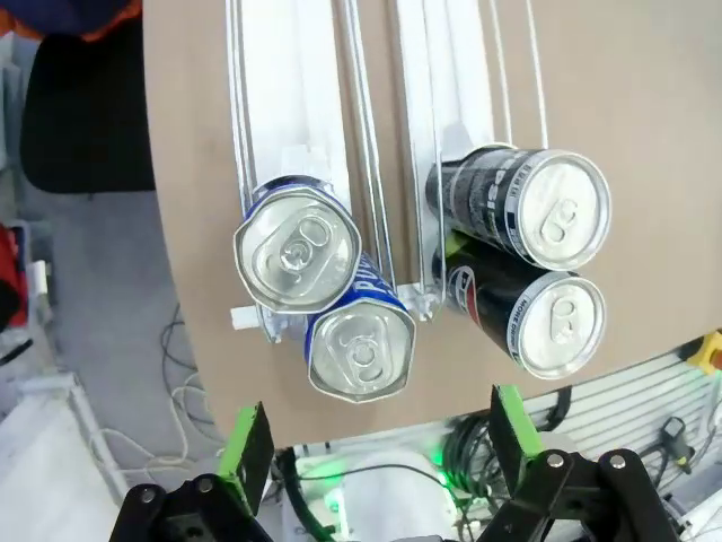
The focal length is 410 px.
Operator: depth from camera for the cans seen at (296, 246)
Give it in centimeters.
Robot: Its depth is about 16.1 cm.
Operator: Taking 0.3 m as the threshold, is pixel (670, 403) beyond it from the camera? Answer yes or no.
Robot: Yes
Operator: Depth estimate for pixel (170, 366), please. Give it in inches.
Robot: Close to 48.6 in.
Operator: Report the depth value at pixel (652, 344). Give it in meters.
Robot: Approximately 0.389 m.
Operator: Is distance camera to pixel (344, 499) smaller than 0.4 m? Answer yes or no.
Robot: No
